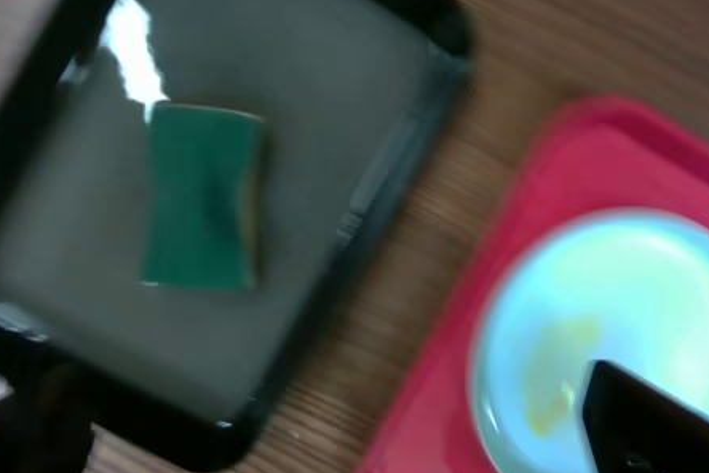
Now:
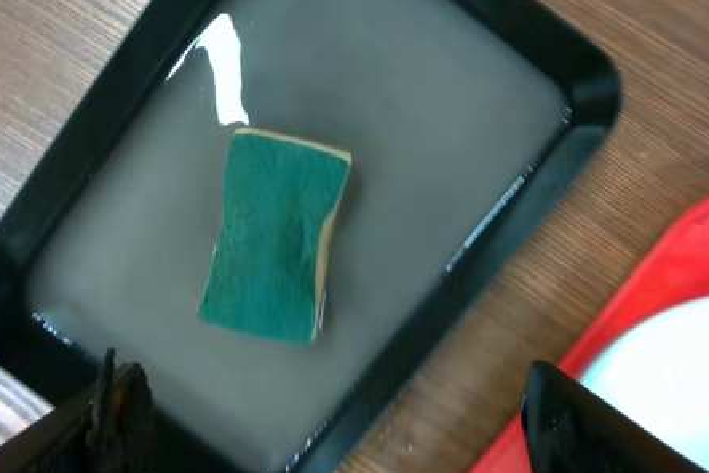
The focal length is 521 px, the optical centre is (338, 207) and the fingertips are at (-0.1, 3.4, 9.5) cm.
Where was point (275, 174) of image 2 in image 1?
[194, 140]
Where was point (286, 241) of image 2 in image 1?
[212, 199]
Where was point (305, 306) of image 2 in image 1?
[237, 253]
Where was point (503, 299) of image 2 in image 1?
[413, 228]
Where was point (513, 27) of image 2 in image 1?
out of view
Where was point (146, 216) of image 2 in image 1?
[79, 199]
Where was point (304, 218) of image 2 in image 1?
[225, 175]
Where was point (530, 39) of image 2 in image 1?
out of view
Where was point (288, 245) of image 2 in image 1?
[214, 203]
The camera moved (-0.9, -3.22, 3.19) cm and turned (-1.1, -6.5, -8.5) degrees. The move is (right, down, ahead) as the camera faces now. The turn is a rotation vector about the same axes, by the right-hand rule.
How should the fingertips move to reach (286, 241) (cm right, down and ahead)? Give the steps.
Same point in image 1: (212, 199)
Lens distortion: small
With the camera's turn undone = (212, 199) rotated by (1.1, 6.5, 8.5) degrees = (276, 175)
Parallax in y = 175 − 241 = -66 px
Pixels from centre = 175 − 207 = -32 px
Depth = (focal length × move down − pixels from centre × move ahead) ÷ parallax = (521 × (-3.22) − (-32) × 3.19) ÷ (-66) = (-1677.62 − (-102.08)) ÷ (-66) = -1575.54 ÷ (-66) = 23.9 cm
Right of the camera = (x − centre x) × depth ÷ focal length = (286 − 338) × 23.9 ÷ 521 = -2.4 cm
Down from the camera = (y − centre y) × depth ÷ focal length = (241 − 207) × 23.9 ÷ 521 = 1.6 cm
From the fingertips = (right, down, depth) − fingertips = (-2.4, 1.6, 23.9) − (-0.1, 3.4, 9.5) = (-2.3, -1.8, 14.4) cm
Between the fingers? no
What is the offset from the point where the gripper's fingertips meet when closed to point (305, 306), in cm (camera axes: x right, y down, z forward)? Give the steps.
Same point in image 1: (237, 253)
Lens distortion: small
With the camera's turn undone = (237, 253) rotated by (1.1, 6.5, 8.5) degrees = (292, 231)
Parallax in y = 231 − 306 = -75 px
Pixels from centre = 231 − 207 = 24 px
Depth = (focal length × move down − pixels from centre × move ahead) ÷ parallax = (521 × (-3.22) − 24 × 3.19) ÷ (-75) = (-1677.62 − 76.56) ÷ (-75) = -1754.18 ÷ (-75) = 23.4 cm
Right of the camera = (x − centre x) × depth ÷ focal length = (305 − 338) × 23.4 ÷ 521 = -1.5 cm
Down from the camera = (y − centre y) × depth ÷ focal length = (306 − 207) × 23.4 ÷ 521 = 4.4 cm
From the fingertips = (right, down, depth) − fingertips = (-1.5, 4.4, 23.4) − (-0.1, 3.4, 9.5) = (-1.4, 1.0, 13.9) cm
Between the fingers? no
